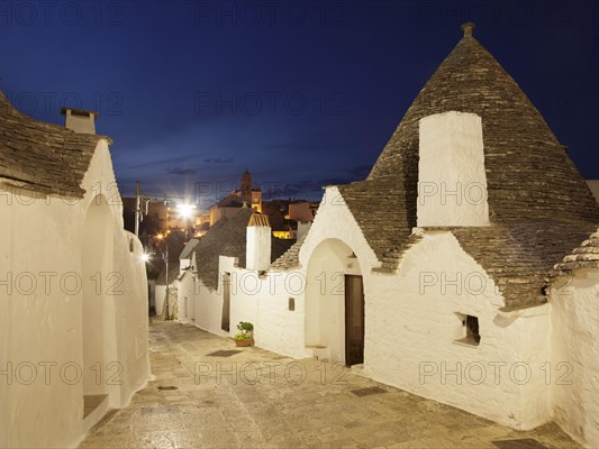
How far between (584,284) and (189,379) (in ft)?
26.6

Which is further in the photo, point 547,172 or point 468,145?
point 547,172

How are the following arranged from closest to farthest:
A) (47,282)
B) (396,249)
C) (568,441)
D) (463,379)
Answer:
(47,282)
(568,441)
(463,379)
(396,249)

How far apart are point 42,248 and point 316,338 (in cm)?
876

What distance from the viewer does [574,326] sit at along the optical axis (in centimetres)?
710

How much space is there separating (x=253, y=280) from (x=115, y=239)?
7666 mm

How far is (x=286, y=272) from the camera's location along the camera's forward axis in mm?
13669

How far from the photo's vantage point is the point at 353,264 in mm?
12313

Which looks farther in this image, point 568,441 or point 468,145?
point 468,145

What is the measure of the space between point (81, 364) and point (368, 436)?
4423mm

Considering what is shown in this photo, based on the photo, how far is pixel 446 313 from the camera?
864cm

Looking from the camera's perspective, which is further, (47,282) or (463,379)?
(463,379)

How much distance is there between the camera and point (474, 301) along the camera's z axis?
8067mm

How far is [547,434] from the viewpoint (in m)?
7.18

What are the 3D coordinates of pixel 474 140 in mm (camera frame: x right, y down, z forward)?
(3512, -1675, 9180)

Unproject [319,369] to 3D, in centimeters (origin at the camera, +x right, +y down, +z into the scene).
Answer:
(50, 355, 1124)

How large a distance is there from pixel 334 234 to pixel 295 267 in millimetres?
2038

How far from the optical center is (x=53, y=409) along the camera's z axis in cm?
588

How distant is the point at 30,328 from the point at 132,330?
4.06 metres

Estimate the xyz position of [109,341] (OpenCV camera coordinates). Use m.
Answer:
(-3.38, 2.09, 8.24)

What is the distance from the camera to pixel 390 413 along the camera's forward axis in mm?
8131

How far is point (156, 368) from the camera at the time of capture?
1154 centimetres

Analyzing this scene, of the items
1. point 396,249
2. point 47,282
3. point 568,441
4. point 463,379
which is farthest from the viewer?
point 396,249
